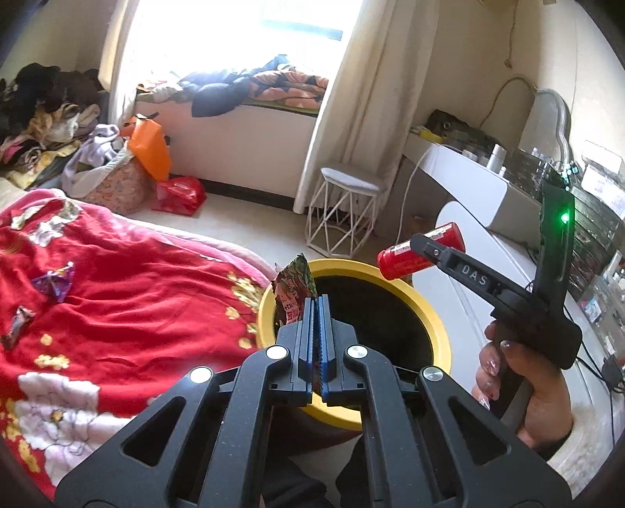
From the look of it, the surface at [332, 160] is 1.26 m from the camera.
From the look of it, the surface at [181, 359] is 0.21 m from the camera.
From the look of it, the surface at [181, 143] is 1.35 m from the camera.
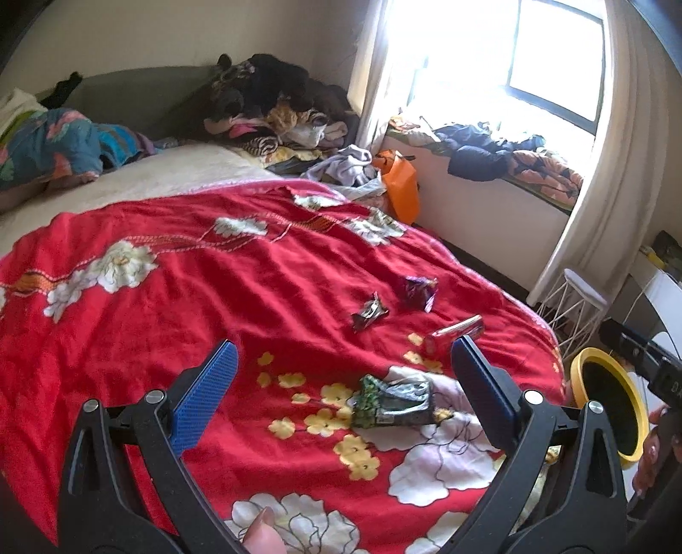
From the look of it, the surface at [499, 130] is 1.65 m from the camera.
From the look of it, the surface at [247, 385] is 0.21 m from the camera.
From the look of it, the surface at [185, 287] is 0.29 m from the camera.
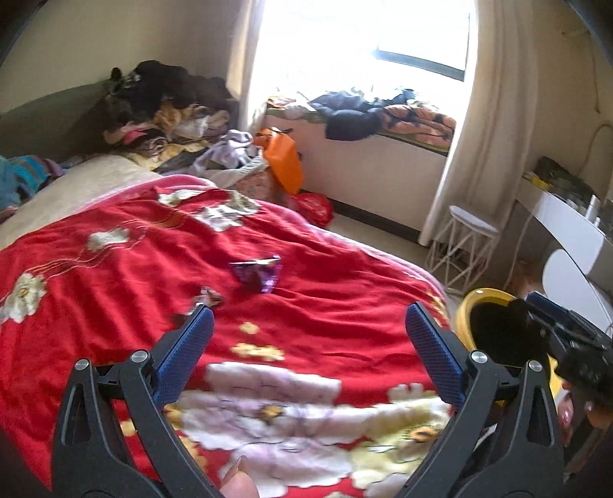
From the look of it, the surface at [367, 158] is 1.47 m from the camera.
From the look of it, the surface at [260, 112] is 1.66 m from the camera.
From the look of it, the surface at [408, 301] is 0.34 m from the camera.
